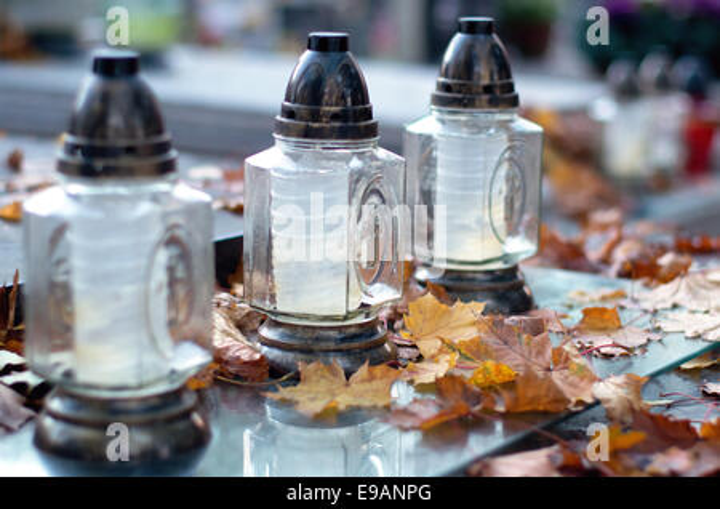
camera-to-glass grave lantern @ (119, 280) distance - 975 millimeters.
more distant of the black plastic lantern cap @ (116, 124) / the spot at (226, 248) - The spot at (226, 248).
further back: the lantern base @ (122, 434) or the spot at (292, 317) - The spot at (292, 317).
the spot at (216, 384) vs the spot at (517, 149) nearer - The spot at (216, 384).
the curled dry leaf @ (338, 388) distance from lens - 1096 millimeters.
